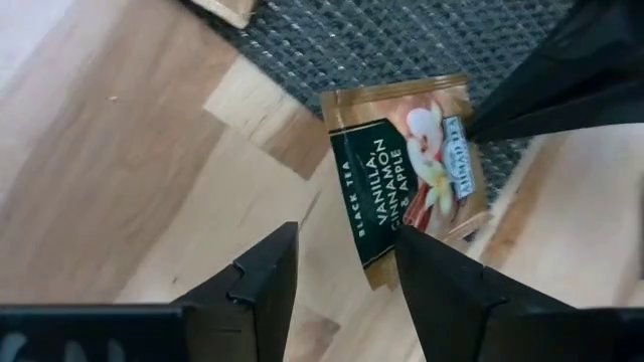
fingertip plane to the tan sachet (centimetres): 1.9
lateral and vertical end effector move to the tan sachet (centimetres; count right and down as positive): (2.0, -2.2)
